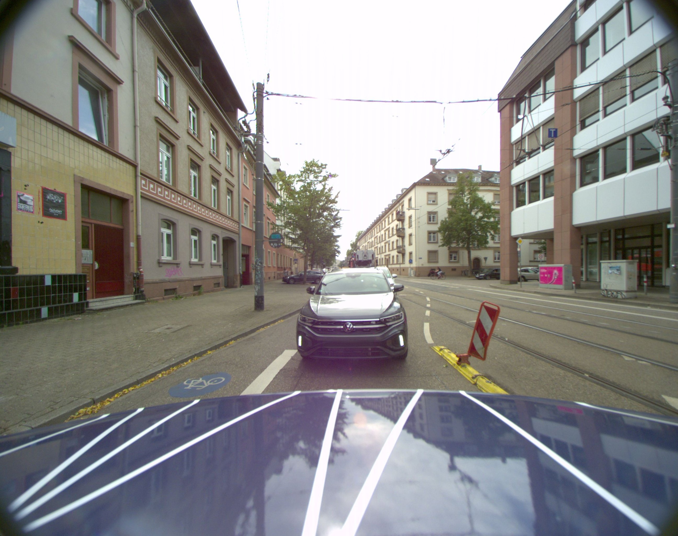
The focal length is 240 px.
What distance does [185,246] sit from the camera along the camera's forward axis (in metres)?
11.7

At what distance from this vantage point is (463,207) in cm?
3155

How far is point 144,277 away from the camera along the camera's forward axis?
914 cm

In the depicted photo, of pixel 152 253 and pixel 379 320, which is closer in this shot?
pixel 379 320

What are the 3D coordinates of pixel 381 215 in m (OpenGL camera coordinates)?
(11.66, 15.55, -66.93)

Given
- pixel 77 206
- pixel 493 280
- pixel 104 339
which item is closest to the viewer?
pixel 104 339

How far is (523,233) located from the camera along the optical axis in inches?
710

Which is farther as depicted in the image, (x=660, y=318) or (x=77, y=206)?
(x=660, y=318)

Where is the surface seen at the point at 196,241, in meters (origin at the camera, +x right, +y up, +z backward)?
(-7.80, 1.59, -12.94)

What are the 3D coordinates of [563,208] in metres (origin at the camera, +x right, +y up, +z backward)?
(13.83, 3.86, -14.77)

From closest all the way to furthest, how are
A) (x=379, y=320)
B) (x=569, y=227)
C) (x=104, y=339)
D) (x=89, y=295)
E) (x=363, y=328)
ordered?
(x=363, y=328), (x=379, y=320), (x=104, y=339), (x=89, y=295), (x=569, y=227)

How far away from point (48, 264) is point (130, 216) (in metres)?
2.99

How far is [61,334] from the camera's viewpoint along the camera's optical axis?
214 inches

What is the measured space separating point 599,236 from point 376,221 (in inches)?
2329

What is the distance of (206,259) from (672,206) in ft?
68.0

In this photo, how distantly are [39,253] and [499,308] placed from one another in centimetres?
1427

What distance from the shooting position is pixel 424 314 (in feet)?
26.5

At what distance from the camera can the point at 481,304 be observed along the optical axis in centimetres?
1033

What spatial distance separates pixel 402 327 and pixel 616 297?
13.2m

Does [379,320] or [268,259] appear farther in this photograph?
[268,259]

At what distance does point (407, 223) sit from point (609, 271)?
3388 cm

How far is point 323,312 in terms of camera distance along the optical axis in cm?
395

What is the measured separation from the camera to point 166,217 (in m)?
10.3
